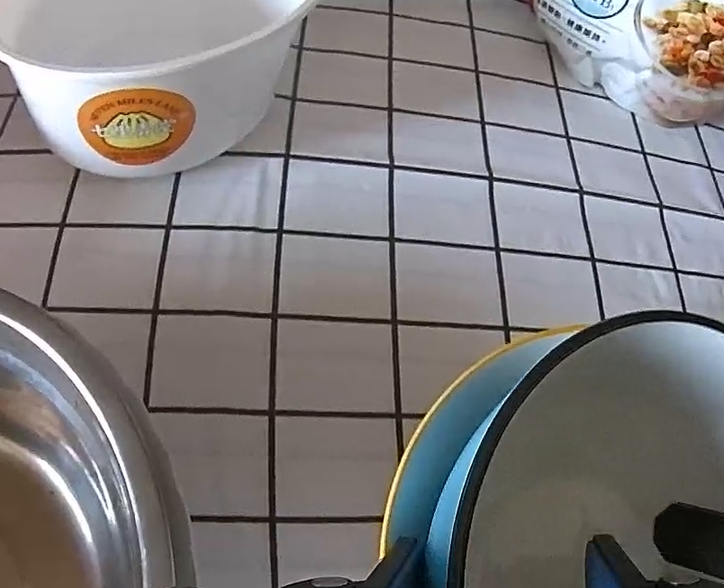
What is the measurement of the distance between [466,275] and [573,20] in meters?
0.168

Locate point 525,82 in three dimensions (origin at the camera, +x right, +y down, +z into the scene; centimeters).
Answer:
(8.7, -12.1, 36.0)

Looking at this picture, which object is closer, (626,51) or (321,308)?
(321,308)

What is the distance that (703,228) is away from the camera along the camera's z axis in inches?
13.06

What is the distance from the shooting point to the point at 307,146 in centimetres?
30.8

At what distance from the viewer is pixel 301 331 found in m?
0.262

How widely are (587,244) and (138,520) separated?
0.780 ft

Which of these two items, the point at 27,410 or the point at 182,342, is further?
the point at 182,342

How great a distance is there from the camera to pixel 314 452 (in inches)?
9.40

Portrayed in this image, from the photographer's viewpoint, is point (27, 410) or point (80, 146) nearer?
point (27, 410)

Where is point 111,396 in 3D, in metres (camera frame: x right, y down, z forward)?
(-0.070, 0.026, 0.175)

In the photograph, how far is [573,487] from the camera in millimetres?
165

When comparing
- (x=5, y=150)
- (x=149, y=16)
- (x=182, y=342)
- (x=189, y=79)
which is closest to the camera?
(x=189, y=79)

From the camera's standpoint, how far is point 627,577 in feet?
0.343

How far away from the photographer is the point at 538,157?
33.2 cm

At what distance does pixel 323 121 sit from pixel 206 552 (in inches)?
7.90

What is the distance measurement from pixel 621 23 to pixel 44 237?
0.300 metres

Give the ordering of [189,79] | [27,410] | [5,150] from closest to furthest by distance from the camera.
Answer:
[27,410] < [189,79] < [5,150]

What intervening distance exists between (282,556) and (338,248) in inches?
5.00

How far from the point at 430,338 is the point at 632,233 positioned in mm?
128

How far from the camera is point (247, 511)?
22.5 centimetres

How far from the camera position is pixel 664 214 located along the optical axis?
1.085 ft

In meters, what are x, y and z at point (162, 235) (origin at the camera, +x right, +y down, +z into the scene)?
(-0.084, -0.026, 0.273)
